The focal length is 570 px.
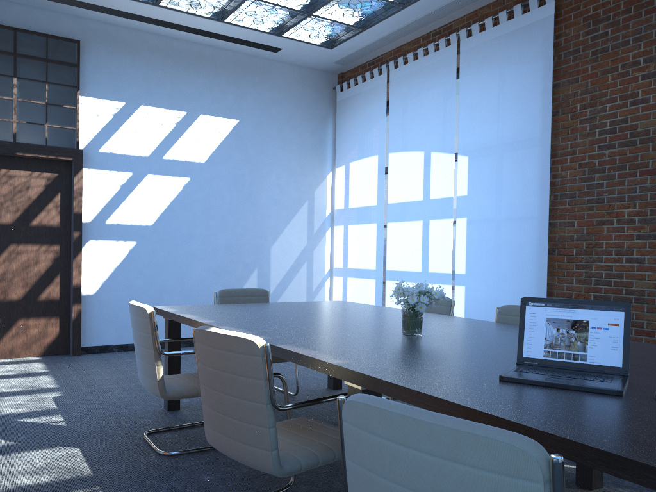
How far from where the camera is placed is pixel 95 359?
655cm

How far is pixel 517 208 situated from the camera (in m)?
5.67

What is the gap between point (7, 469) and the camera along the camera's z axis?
320 cm

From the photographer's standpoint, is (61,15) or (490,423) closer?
(490,423)

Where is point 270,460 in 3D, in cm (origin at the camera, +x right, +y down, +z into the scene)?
(-23, 76, 224)

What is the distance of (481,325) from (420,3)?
4.12 metres

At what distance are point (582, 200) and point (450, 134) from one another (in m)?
1.85

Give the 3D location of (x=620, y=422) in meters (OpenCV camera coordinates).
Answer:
(0.78, 0.41, 1.51)

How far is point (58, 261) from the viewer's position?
22.0 feet

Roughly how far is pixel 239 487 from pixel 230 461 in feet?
1.28

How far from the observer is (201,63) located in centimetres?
749

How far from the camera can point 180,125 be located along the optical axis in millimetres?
7370

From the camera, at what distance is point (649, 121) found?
15.3ft

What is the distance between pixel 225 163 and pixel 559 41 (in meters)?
4.34

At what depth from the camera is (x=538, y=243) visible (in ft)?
17.9

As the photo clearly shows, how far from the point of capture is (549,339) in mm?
2180

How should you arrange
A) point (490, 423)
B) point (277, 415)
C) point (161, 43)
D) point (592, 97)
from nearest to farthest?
1. point (490, 423)
2. point (277, 415)
3. point (592, 97)
4. point (161, 43)

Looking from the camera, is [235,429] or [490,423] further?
[235,429]

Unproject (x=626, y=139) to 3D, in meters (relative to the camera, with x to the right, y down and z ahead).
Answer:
(2.53, -1.09, 4.81)

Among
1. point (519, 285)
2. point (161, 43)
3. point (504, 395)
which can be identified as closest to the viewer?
point (504, 395)

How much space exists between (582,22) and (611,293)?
248 cm

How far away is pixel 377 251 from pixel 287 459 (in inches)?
215

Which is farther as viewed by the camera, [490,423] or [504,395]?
[504,395]
